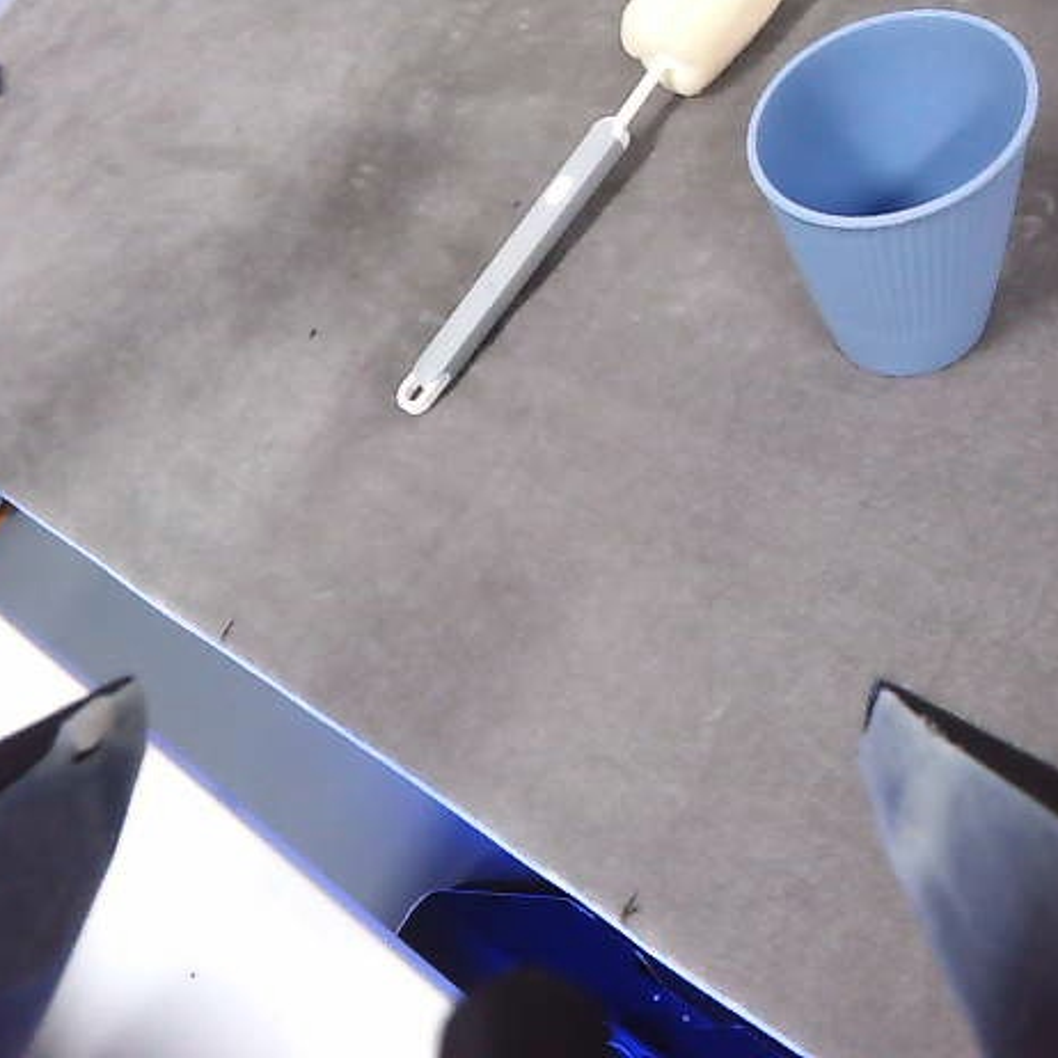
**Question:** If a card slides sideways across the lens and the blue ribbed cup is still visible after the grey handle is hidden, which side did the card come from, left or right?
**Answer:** left

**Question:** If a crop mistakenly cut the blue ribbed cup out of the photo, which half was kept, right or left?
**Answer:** left

